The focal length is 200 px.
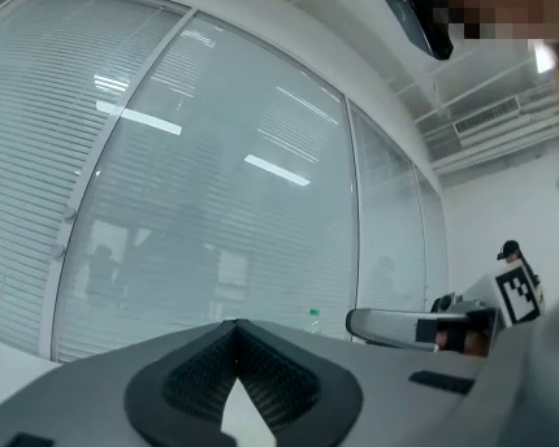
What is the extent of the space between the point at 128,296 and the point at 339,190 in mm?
932

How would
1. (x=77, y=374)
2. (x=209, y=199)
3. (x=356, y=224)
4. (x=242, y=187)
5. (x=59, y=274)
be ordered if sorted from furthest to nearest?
(x=356, y=224), (x=242, y=187), (x=209, y=199), (x=59, y=274), (x=77, y=374)

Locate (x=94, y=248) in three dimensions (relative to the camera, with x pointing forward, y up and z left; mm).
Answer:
(341, -67, 443)

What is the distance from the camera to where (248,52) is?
2.623 ft

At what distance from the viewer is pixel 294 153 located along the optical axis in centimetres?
80.6

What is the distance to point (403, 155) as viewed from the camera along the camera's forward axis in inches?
66.04

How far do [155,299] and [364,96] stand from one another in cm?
192.4

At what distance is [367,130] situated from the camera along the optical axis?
129.8 centimetres

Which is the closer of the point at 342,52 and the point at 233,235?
the point at 233,235

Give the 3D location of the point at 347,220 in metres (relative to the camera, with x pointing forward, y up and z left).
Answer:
(0.931, 0.014, -0.322)

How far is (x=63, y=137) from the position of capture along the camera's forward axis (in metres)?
0.306

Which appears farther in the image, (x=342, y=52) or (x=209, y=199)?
(x=342, y=52)

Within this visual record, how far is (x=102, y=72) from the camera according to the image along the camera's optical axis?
382mm

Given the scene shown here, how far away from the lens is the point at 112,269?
14.28 inches

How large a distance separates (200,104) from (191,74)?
0.521ft

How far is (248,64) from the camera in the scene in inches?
30.57

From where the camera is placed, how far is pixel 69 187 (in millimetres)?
312

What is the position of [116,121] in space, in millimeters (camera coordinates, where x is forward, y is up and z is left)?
(397, 302, 455)

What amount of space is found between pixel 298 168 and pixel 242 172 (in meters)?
0.265

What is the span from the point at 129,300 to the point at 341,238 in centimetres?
82.4

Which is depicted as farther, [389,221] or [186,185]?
[389,221]

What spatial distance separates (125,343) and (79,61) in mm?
941

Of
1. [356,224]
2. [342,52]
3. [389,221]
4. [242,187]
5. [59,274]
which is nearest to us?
[59,274]
